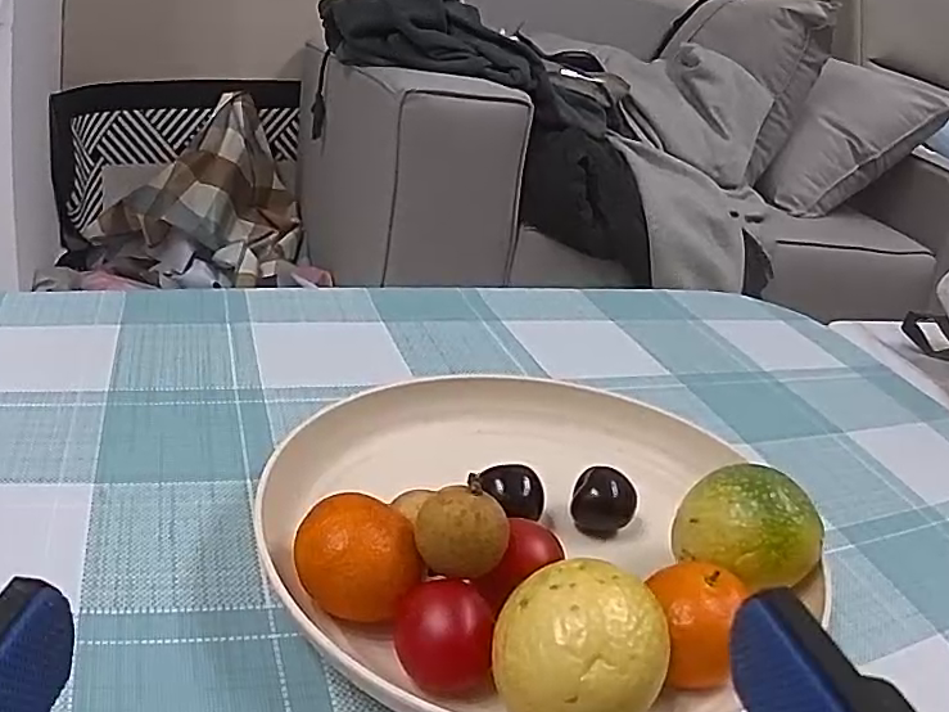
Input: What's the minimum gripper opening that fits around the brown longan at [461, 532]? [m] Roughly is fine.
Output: approximately 0.03 m
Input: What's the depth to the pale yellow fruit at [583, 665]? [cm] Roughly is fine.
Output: approximately 17 cm
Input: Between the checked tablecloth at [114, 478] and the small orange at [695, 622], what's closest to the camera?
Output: the small orange
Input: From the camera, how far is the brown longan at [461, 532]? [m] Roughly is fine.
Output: approximately 0.22 m
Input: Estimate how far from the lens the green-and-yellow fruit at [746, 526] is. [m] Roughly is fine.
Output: approximately 0.23 m
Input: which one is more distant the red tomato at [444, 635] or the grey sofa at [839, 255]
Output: the grey sofa
